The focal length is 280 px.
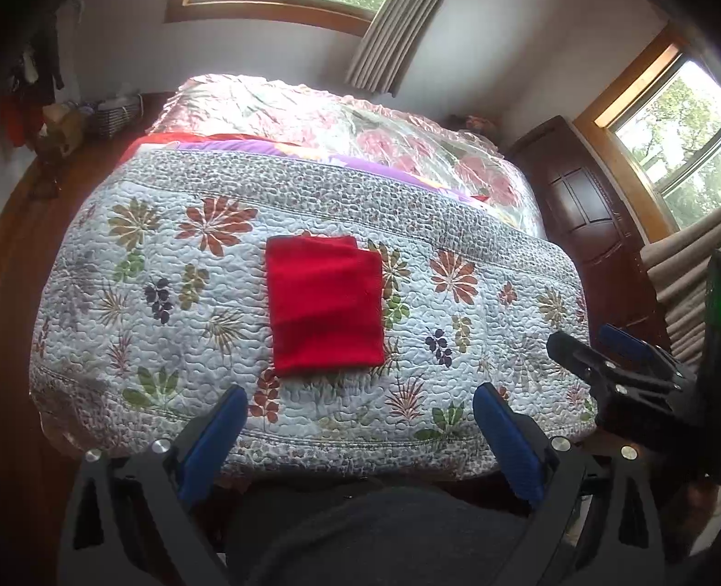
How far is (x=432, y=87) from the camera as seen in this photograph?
1.584 m

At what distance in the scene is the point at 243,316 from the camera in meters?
0.487

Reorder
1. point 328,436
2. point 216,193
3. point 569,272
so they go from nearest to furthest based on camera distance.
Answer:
point 328,436
point 216,193
point 569,272

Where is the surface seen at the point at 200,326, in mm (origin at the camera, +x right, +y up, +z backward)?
(-295, -59, -452)

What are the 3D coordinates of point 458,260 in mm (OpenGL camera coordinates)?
(260, 87, -709)

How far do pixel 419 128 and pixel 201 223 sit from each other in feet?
4.189

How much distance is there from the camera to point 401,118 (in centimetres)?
132.0

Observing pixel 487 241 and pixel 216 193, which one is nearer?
pixel 216 193

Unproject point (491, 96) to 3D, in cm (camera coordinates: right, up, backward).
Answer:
(100.3, 152.6, -159.6)

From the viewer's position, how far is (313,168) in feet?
2.119

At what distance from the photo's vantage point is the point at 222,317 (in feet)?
1.551

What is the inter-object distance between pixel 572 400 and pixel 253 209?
1.003 meters

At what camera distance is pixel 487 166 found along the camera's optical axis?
1.267 m

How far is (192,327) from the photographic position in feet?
1.462

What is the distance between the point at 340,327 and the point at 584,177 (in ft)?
4.994

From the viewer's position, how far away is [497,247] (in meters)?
0.754

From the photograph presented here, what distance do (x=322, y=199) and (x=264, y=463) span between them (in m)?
0.573

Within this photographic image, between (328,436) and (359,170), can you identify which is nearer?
(328,436)

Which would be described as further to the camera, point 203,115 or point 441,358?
point 203,115

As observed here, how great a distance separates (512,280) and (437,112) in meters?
1.726

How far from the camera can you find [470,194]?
118.3cm

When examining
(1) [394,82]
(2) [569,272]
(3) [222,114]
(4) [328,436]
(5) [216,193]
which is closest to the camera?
(4) [328,436]

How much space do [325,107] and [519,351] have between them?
1341 millimetres
